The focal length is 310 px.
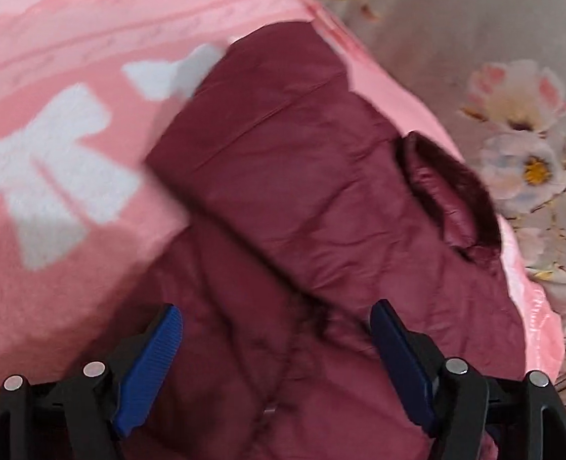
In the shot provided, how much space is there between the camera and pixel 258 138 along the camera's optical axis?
18.3cm

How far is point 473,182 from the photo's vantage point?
1.341 ft

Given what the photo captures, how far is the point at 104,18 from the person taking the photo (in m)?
0.20

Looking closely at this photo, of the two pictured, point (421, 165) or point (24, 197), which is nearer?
point (24, 197)

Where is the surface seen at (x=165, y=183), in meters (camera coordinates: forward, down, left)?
(0.172, -0.027, 0.069)

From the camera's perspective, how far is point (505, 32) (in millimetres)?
328

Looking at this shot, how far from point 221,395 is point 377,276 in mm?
133

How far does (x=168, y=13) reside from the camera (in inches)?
9.96

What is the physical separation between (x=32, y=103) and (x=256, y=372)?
0.20m

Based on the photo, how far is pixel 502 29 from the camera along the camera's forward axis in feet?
1.07

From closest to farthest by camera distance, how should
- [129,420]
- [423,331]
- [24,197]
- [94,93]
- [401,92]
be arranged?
[129,420]
[24,197]
[94,93]
[423,331]
[401,92]

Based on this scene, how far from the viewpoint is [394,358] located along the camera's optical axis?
9.0 cm

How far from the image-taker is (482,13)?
328mm

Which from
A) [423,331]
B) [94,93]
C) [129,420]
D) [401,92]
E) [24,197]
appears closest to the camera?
[129,420]

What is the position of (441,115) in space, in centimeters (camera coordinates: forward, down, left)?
(52.1, -21.9, -31.0)

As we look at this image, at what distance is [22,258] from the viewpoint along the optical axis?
10.4 cm

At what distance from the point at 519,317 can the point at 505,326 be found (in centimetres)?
7.6

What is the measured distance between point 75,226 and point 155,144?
69mm

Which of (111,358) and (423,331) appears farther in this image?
(423,331)

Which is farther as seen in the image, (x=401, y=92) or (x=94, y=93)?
(x=401, y=92)

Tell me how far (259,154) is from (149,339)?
0.13 meters

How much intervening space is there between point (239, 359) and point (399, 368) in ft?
0.22

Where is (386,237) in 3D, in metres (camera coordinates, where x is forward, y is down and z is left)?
(0.237, 0.006, -0.082)
